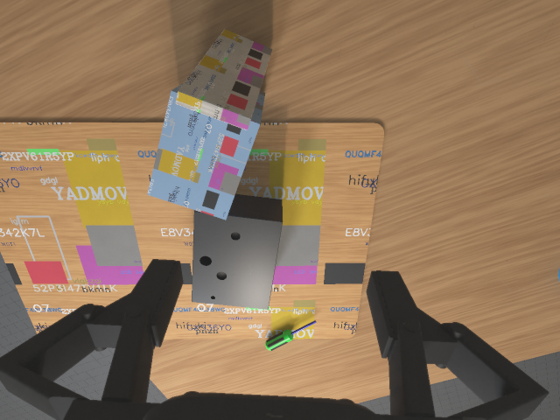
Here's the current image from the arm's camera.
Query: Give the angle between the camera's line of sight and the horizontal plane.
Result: Approx. 62°.
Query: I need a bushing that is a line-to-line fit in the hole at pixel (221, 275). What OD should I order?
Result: Approx. 1.1 centimetres.
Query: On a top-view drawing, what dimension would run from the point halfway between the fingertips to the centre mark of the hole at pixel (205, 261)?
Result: Approx. 14.8 centimetres.
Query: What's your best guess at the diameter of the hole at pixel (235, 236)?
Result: Approx. 1.0 centimetres.
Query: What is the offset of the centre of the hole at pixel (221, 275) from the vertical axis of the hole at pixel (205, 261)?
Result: Approx. 2.5 centimetres.
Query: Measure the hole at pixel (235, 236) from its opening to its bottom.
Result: Approx. 0.4 centimetres.
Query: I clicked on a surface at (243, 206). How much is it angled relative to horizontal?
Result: Approx. 90°.
